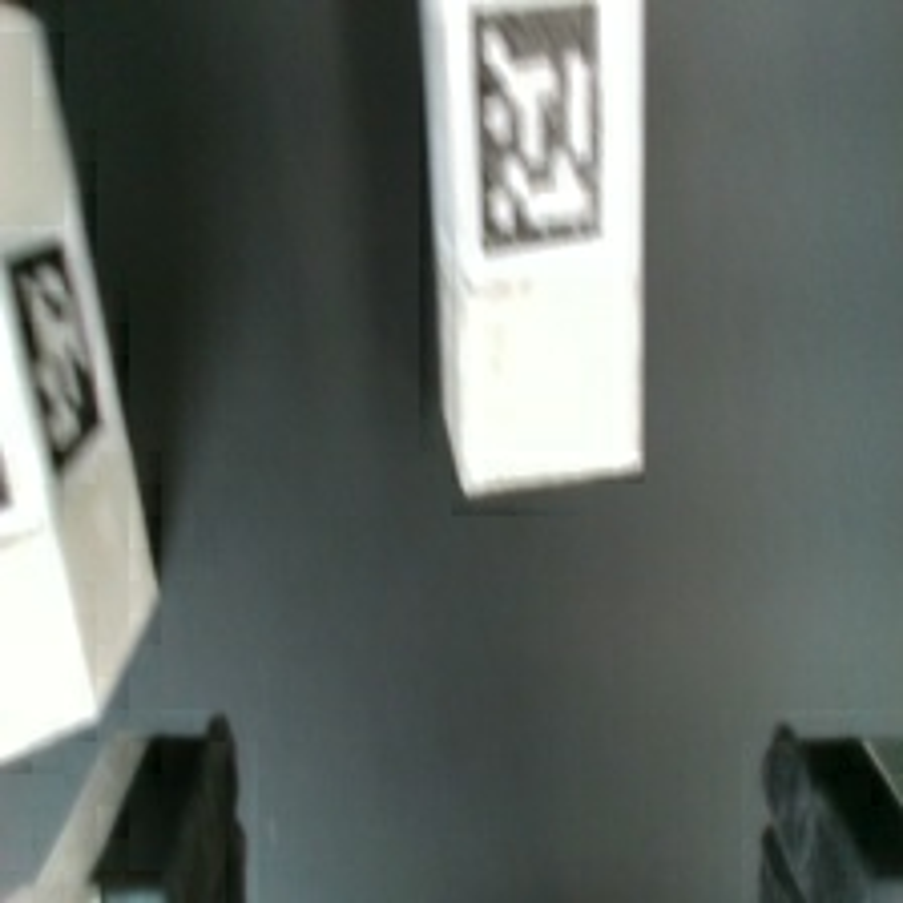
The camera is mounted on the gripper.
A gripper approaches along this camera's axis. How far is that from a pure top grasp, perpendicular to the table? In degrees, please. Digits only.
16
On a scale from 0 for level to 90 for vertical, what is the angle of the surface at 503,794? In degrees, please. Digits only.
0
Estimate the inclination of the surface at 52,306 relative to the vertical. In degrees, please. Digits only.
1
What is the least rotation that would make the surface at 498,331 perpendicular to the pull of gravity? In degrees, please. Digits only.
1
